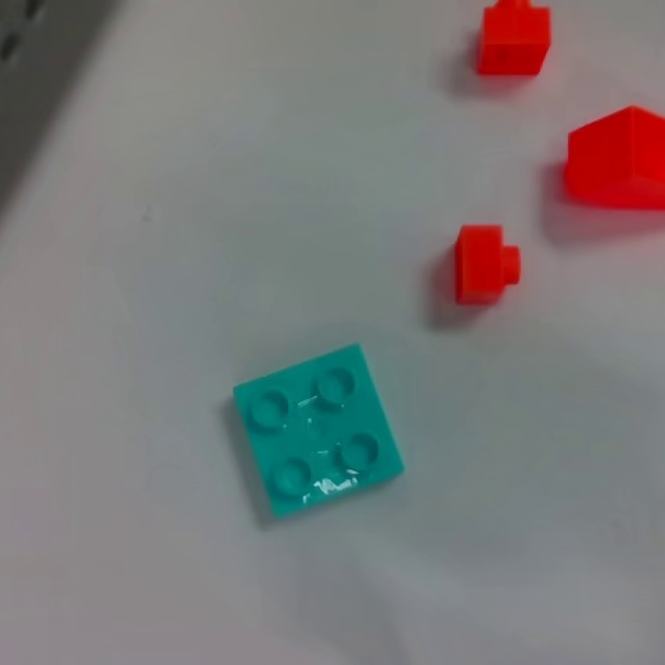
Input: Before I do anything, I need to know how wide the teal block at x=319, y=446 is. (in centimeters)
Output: Roughly 3.2 cm.
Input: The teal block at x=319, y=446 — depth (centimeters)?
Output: That's 19.2 cm.
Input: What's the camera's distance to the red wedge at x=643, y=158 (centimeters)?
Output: Maybe 18.5 cm.
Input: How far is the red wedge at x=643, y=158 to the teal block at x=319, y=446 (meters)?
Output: I'd say 0.096 m.
